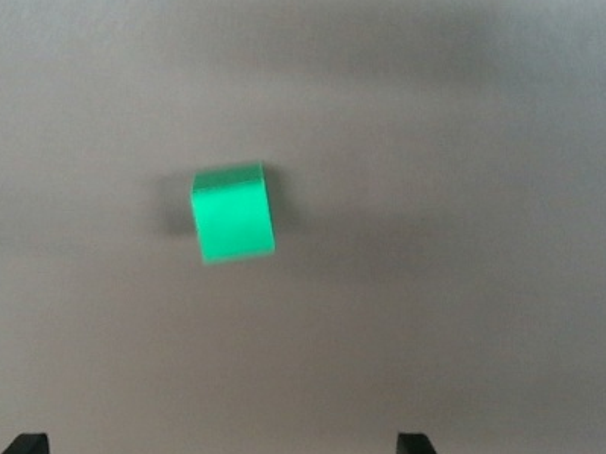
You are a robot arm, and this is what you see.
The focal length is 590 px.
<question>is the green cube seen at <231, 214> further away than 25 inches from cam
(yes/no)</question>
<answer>No.</answer>
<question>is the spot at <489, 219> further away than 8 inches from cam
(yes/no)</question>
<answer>Yes.</answer>
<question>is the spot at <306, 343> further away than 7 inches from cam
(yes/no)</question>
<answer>Yes.</answer>
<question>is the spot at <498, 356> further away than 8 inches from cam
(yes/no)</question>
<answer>Yes.</answer>
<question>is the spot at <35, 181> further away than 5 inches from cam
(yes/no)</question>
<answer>Yes.</answer>
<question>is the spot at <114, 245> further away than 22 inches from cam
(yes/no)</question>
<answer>No.</answer>
